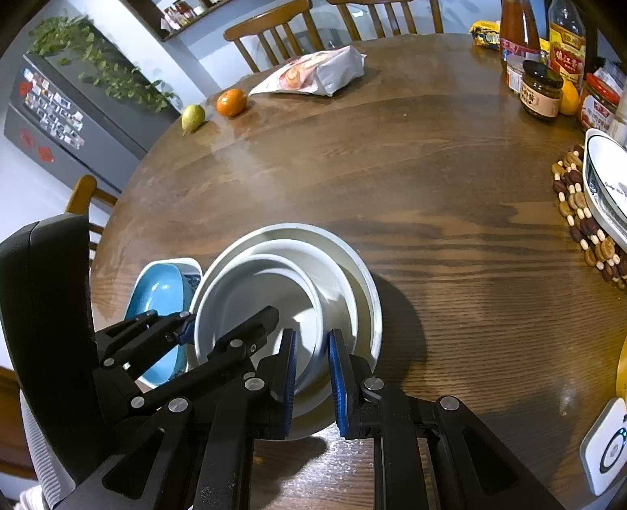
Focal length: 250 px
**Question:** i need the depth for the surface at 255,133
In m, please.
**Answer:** 0.364

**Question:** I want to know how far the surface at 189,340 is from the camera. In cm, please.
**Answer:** 14.0

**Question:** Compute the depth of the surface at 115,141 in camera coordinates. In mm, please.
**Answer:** 902

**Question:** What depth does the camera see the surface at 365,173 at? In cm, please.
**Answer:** 24.4

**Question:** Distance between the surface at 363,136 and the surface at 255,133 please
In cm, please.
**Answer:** 18.7

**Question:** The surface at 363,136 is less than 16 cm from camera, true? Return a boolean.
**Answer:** false

